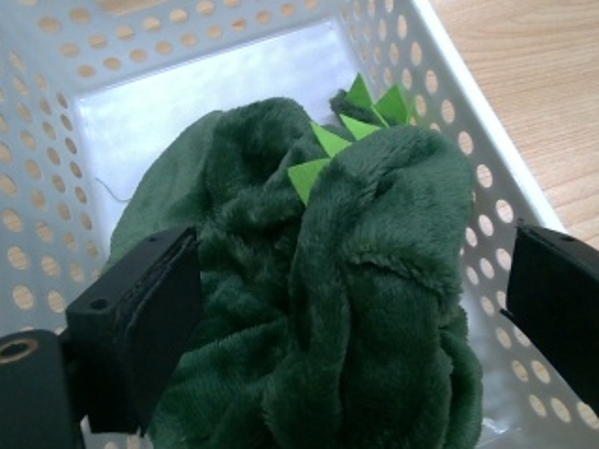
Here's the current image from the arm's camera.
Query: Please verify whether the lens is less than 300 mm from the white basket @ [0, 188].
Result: Yes
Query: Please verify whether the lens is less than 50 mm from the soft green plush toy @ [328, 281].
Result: No
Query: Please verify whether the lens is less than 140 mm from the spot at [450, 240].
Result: Yes
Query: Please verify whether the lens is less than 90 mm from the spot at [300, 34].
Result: No
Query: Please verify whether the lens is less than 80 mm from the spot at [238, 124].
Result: No
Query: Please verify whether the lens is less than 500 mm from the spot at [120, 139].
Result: Yes
